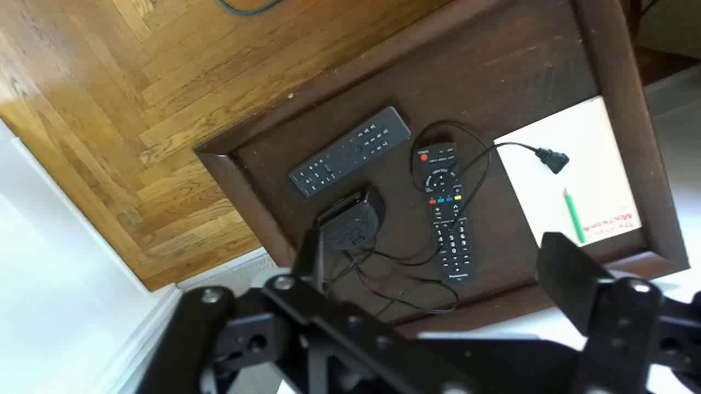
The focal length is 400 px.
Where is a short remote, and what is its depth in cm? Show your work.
Location: (380, 133)
Edges: (339, 138), (358, 167)
Span in the image = sqrt((358 - 339)**2 + (167 - 138)**2) = 35 px
Real span ~ 4.5 cm
Distance from the camera = focal length * real span / span in the image = 400 * 4.5 / 35 = 51.4 cm
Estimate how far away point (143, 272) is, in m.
1.597
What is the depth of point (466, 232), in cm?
53.3
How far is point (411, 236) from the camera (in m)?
0.579
